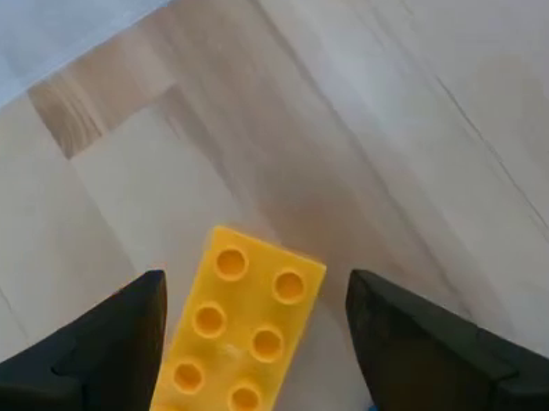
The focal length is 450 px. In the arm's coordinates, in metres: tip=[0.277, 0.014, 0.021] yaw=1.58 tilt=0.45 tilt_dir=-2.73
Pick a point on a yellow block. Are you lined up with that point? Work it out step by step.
Yellow block: pixel (233, 350)
Where the gripper would land: (264, 284)
Error right in the picture ≈ -0.007 m
Error up in the picture ≈ -0.017 m
Picture right, in the arm's axes = (cos(yaw), sin(yaw)) = (cos(1.58), sin(1.58)) = (-0.009, 1.000)
Picture up, in the arm's axes = (-sin(yaw), cos(yaw)) = (-1.000, -0.009)
Move = error right × picture right + error up × picture up = -0.007 × (-0.009, 1.000) + (-0.017) × (-1.000, -0.009) = (0.017, -0.007) m
Goal = tip + move = (0.277, 0.014) + (0.017, -0.007) = (0.294, 0.007) m
Distance to move = √(0.017² + (-0.007)²) = 0.018 m
Lined up (within 0.02 m)? 0.018 < 0.02, so yes
